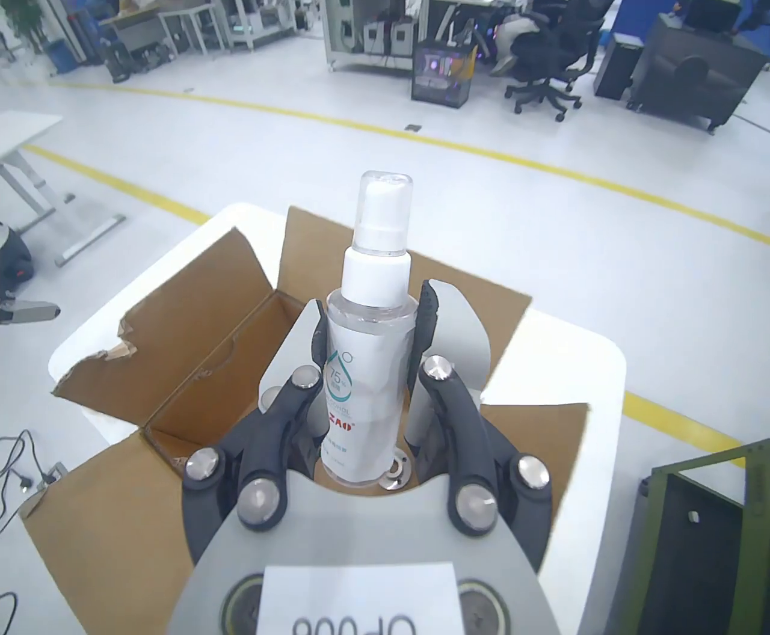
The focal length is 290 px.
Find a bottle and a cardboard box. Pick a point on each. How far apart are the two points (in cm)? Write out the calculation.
Bottle: at (373, 311), depth ≈ 11.1 cm
Cardboard box: at (190, 360), depth ≈ 33.0 cm
Offset across the image ≈ 21.8 cm
Depth offset = 33.0 - 11.1 = 21.9 cm
Straight-line distance = sqrt(offset across the image^2 + depth offset^2) = sqrt(21.8^2 + 21.9^2) = 30.9 cm
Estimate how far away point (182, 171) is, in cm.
205.0
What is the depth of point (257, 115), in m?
2.530
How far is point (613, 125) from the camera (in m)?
2.193
